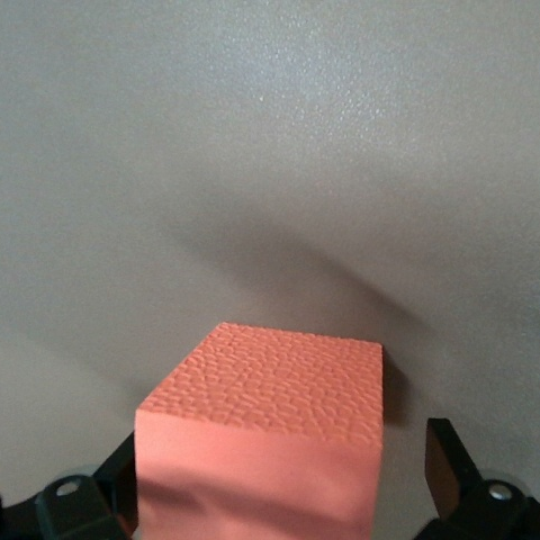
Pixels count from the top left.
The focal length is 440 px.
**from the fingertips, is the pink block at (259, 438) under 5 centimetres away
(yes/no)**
No.

